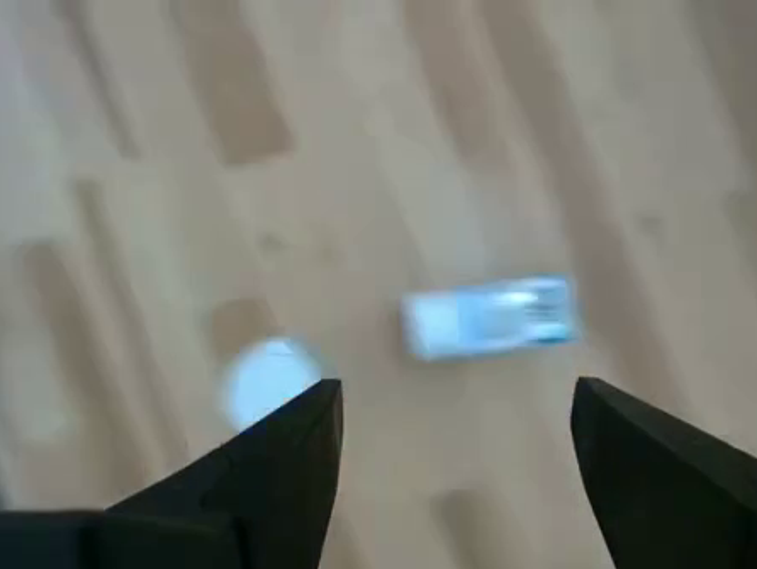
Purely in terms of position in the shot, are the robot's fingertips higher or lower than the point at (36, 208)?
lower

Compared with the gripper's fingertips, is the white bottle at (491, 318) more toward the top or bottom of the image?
top

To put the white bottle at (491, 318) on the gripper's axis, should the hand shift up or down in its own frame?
down

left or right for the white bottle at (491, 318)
right

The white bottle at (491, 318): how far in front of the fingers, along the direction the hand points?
approximately 7 inches

